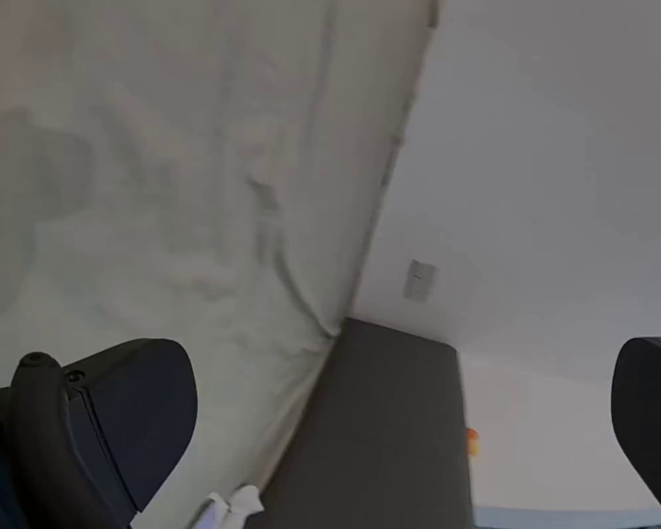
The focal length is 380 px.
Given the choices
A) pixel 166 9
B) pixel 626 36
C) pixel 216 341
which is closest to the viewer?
pixel 166 9

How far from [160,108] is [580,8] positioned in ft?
5.430

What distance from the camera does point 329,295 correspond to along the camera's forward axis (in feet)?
3.062

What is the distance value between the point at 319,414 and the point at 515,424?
2.420 ft

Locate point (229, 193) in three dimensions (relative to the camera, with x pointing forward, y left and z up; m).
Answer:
(0.299, 0.082, 0.054)

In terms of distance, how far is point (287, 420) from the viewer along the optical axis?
96.8 centimetres

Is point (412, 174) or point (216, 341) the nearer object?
point (216, 341)

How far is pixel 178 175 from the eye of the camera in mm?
226

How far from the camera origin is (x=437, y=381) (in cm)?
132.7

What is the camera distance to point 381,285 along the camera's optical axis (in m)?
1.667

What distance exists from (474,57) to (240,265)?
134.3 centimetres

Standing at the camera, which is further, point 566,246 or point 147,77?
point 566,246

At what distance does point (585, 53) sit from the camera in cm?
109.4

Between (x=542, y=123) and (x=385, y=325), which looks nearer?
(x=542, y=123)

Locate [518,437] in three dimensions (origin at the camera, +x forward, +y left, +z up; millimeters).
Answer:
(1167, -614, -651)

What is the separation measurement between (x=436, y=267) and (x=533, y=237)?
43.2 cm

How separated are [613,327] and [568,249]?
48.9 cm

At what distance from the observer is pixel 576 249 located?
4.513 ft

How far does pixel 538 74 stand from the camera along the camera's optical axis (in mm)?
1187

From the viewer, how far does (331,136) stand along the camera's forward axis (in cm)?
47.9

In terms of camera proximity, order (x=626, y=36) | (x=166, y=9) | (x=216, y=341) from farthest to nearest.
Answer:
(x=626, y=36) → (x=216, y=341) → (x=166, y=9)

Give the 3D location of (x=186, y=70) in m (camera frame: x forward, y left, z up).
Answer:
(0.186, 0.086, 0.102)

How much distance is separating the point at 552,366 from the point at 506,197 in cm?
86.8
